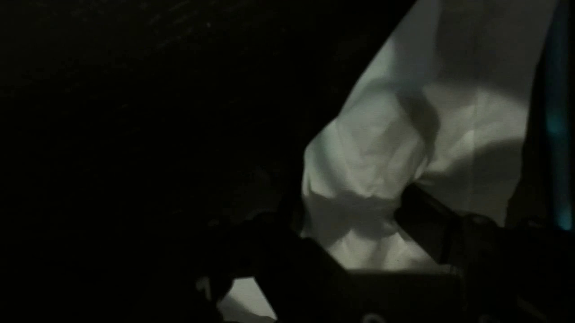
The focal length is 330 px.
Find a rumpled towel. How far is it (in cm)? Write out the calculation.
Pixel: (377, 157)
Edge pixels: (341, 111), (521, 149)
Span in the image = √((521 − 341)² + (149 − 111)²) = 184 px
Real span ≈ 7.5 cm
Distance from the camera = focal length × real span / span in the image = 330 × 7.5 / 184 = 13.5 cm
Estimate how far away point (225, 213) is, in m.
0.171
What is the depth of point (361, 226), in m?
0.156
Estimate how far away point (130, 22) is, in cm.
11.1
